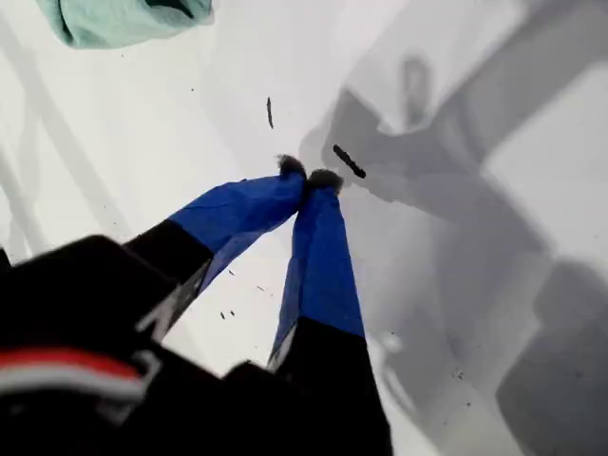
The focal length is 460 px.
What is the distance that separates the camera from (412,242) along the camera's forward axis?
0.469ft

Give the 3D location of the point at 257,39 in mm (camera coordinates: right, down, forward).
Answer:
(-14, -63, 156)

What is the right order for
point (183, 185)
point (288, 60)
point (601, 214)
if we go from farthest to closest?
point (183, 185), point (288, 60), point (601, 214)

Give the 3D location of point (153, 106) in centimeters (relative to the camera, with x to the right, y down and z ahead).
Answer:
(-6.6, -5.4, 21.0)

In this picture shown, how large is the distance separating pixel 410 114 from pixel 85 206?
0.785 feet

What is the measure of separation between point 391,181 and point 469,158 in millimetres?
25

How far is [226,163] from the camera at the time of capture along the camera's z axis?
18.8 centimetres

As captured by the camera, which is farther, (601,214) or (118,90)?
(118,90)

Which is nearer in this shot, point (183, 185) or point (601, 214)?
point (601, 214)

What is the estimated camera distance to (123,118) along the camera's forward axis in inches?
9.05

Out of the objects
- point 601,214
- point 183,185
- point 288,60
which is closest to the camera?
point 601,214

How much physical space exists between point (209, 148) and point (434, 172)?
0.099m

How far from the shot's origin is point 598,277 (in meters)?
0.113

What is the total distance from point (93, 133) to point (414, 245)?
0.196 meters

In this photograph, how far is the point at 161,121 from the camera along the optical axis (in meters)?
0.210

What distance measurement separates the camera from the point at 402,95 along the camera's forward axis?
12.9 cm

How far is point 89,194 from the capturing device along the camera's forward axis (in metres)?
0.288

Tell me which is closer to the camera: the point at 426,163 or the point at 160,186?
the point at 426,163

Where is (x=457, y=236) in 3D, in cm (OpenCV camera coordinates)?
(4.5, 0.2, 13.3)

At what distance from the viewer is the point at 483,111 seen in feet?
0.382

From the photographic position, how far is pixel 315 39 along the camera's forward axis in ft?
0.461

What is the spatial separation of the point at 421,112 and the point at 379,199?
0.101 ft

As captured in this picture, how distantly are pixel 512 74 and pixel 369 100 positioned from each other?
0.130 ft
